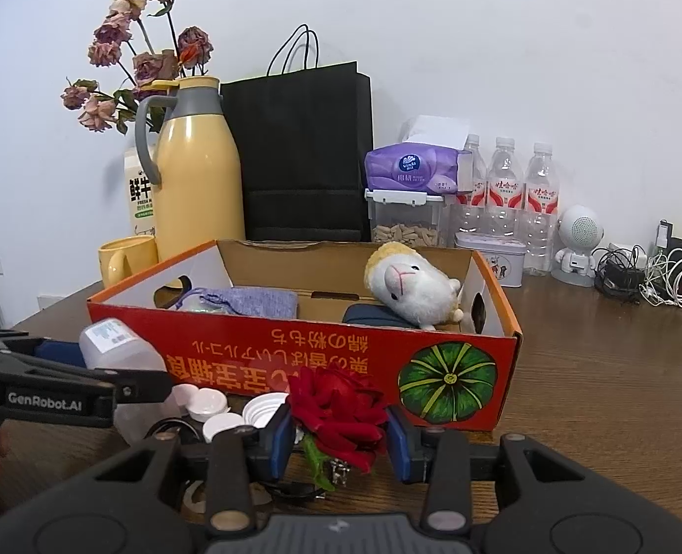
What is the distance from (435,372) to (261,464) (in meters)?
0.14

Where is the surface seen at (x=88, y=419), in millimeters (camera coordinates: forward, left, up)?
(121, 109, -57)

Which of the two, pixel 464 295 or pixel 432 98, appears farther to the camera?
pixel 432 98

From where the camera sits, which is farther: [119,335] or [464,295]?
[464,295]

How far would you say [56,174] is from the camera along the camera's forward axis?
0.85 m

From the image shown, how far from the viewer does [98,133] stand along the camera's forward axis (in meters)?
0.77

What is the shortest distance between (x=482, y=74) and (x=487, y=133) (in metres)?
0.11

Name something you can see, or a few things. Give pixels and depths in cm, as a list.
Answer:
- plush sheep (413, 286): 27.5 cm
- purple pouch (250, 298): 32.1 cm
- bottle (112, 348): 18.8 cm

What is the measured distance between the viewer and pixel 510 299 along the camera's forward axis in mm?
451

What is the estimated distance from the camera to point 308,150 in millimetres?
548

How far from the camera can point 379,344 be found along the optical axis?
20.5 cm

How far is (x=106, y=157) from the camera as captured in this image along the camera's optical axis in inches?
30.91

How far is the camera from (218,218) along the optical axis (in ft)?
1.61

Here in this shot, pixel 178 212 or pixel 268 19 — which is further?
pixel 268 19

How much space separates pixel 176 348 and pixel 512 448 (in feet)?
0.76

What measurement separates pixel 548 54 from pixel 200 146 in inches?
23.30

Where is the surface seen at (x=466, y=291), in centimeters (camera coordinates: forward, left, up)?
(38.3, -13.6, -1.4)

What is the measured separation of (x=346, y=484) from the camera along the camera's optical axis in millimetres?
175
